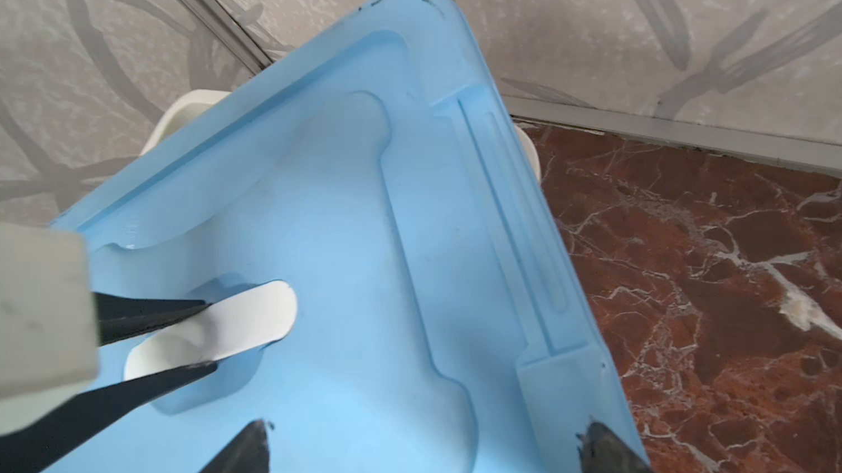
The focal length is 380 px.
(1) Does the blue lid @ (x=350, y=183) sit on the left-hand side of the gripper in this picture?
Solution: yep
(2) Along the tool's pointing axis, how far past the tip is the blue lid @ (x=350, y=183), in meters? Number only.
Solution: 0.092
